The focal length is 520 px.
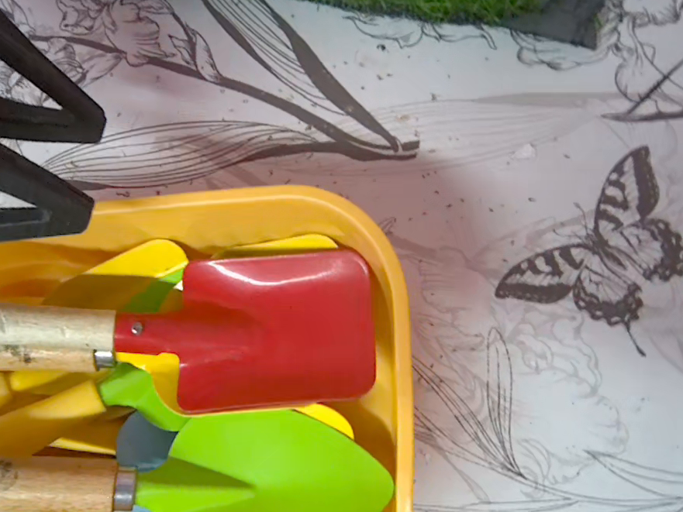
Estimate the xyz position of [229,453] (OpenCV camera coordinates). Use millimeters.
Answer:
(-45, 74, 200)

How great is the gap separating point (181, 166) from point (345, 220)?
0.14 meters

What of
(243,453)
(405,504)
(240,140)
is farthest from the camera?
(240,140)

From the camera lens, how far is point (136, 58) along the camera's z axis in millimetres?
320

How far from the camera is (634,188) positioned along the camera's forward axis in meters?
0.26

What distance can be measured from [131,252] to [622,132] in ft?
0.77

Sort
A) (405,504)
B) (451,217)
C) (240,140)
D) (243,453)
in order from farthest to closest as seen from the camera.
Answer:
(240,140) → (451,217) → (243,453) → (405,504)

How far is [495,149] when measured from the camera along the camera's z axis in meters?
0.27

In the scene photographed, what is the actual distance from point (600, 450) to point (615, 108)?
148mm

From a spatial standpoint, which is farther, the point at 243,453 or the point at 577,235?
the point at 577,235

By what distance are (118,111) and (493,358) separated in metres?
0.25

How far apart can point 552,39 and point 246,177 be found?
164mm

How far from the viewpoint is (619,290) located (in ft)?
0.82

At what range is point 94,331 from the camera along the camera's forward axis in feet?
0.67

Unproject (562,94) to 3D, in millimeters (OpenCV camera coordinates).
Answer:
(105, -71, 273)

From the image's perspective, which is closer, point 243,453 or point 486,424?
point 243,453

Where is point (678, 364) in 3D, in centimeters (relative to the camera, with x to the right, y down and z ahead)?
(14.5, 4.5, 23.9)

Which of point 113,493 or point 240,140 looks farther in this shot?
point 240,140

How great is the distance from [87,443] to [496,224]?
0.21 m

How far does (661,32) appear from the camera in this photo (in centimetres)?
27.2

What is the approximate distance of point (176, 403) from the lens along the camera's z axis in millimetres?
205

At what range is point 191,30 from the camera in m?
0.32

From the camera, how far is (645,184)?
10.14 inches
